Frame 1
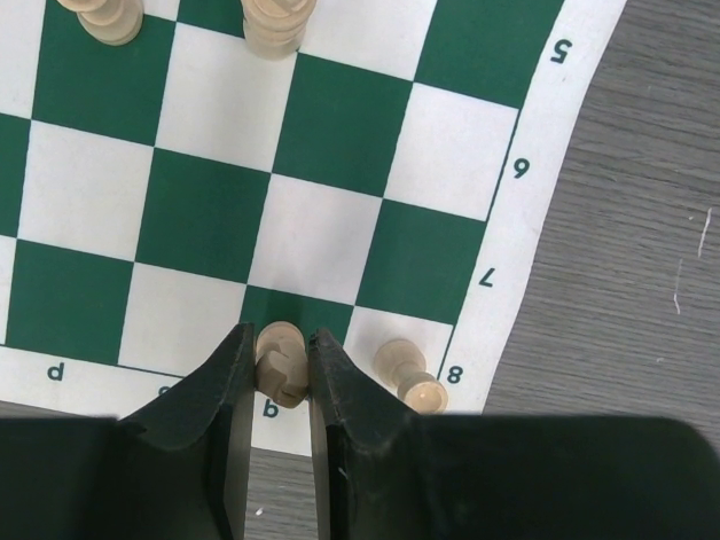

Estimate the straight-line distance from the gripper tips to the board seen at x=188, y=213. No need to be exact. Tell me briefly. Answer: About 49 millimeters straight-line.
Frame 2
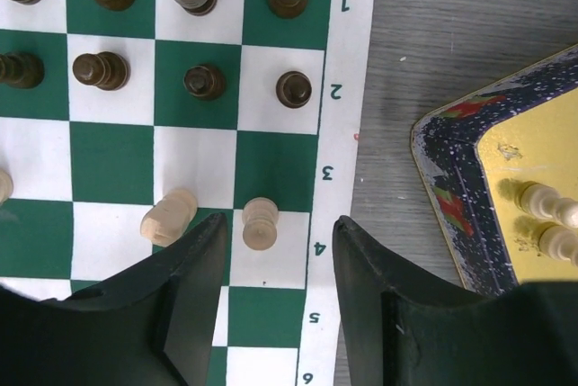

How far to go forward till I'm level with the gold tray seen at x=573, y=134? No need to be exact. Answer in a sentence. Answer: That'd be 48 millimeters.
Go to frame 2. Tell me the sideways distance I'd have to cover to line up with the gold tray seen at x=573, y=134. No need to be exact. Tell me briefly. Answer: Just about 139 millimeters to the right.
